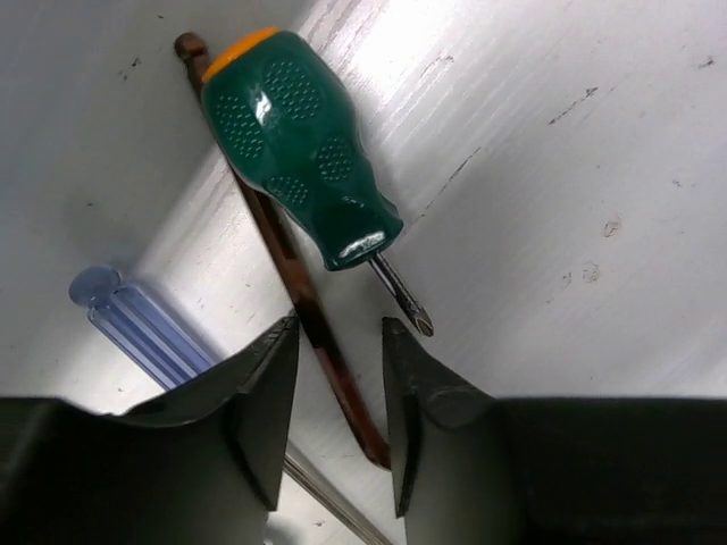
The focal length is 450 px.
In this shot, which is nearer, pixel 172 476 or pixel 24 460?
pixel 24 460

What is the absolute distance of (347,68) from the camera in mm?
124

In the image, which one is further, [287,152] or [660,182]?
[660,182]

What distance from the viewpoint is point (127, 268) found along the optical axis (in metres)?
0.144

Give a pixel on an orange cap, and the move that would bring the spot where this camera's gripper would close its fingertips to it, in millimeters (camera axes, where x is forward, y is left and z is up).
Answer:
(241,52), offset (-51, 20, 67)

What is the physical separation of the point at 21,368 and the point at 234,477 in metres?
0.126

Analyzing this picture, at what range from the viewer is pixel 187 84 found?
125 mm

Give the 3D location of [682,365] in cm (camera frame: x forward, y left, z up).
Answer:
(15.6, -11.6, -3.1)

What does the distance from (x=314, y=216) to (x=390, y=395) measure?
5.5cm

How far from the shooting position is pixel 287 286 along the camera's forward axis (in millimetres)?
145

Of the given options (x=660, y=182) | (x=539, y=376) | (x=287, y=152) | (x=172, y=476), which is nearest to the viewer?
(x=172, y=476)

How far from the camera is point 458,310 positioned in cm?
14.9

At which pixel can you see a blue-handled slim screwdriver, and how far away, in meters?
(142, 329), 0.142 meters

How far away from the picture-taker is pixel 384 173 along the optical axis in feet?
0.439

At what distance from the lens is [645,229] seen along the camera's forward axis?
0.457ft

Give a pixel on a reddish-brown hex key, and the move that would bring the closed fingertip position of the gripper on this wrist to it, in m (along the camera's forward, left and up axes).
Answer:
(304, 301), offset (-0.003, 0.011, 0.009)

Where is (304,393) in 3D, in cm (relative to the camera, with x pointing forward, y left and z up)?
(16.0, 1.8, -4.2)

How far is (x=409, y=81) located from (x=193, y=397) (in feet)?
0.327

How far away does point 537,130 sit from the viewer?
0.424 ft

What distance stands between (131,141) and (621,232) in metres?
0.153
